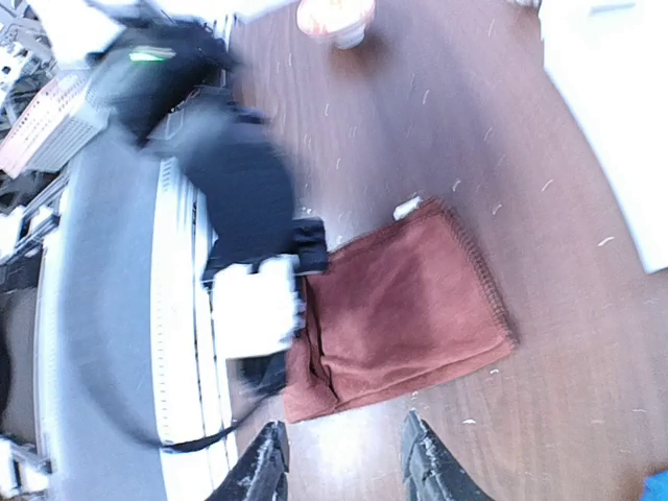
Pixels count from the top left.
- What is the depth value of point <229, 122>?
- 14.2 cm
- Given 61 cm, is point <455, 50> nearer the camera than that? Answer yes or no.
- yes
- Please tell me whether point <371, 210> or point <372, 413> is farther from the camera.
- point <371, 210>
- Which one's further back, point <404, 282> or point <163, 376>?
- point <163, 376>
